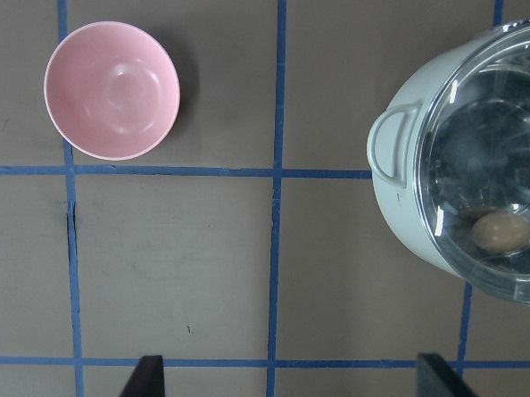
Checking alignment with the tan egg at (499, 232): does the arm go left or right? Confirmed: right.
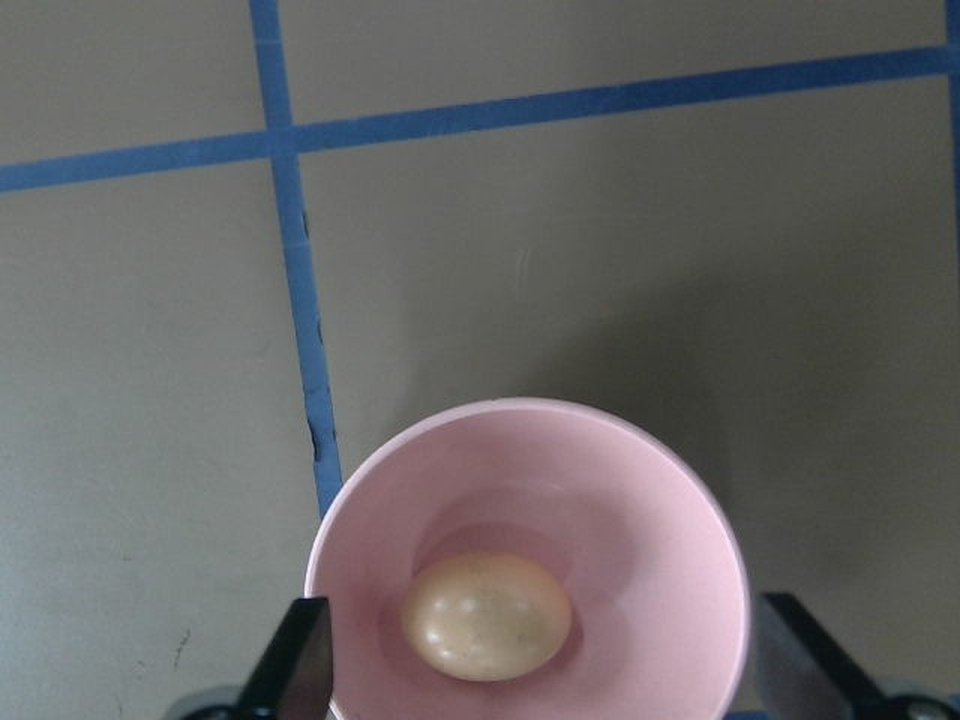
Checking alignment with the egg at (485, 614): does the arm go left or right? Confirmed: left.
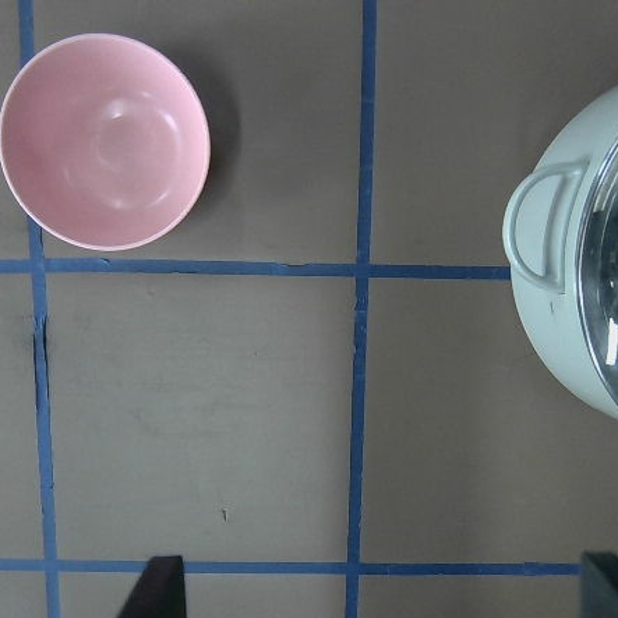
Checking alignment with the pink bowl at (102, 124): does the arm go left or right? Confirmed: left.
